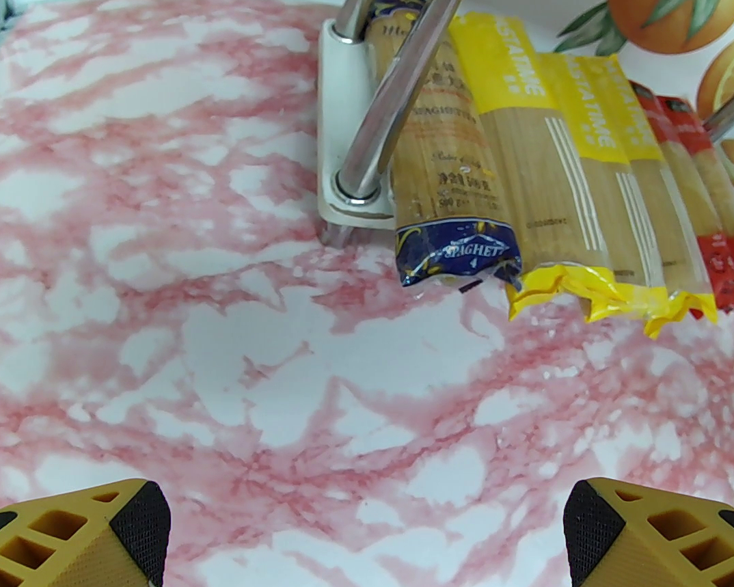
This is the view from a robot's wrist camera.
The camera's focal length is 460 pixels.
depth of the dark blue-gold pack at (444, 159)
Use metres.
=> About 0.249 m
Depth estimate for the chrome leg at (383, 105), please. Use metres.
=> About 0.203 m
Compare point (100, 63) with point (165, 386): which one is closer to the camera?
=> Point (165, 386)
